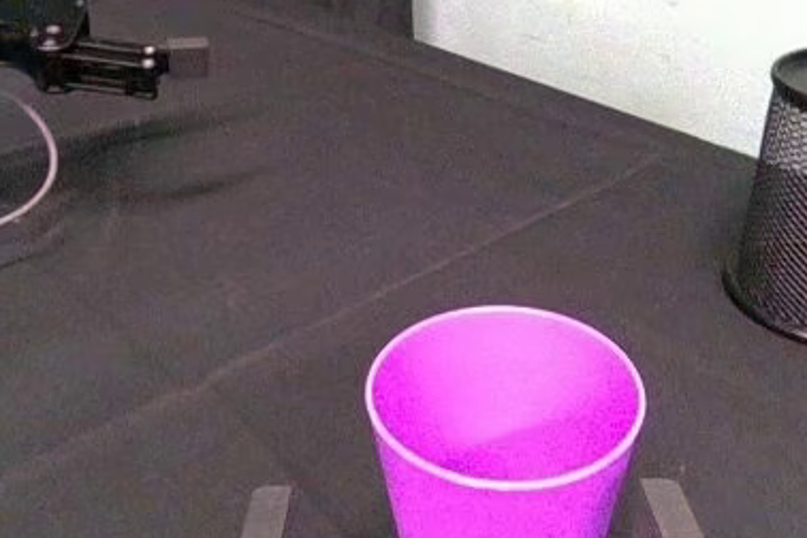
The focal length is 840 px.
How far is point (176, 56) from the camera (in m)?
0.388
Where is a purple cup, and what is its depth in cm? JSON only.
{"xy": [502, 408], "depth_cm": 22.9}
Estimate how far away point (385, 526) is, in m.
0.263
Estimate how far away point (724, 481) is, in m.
0.274
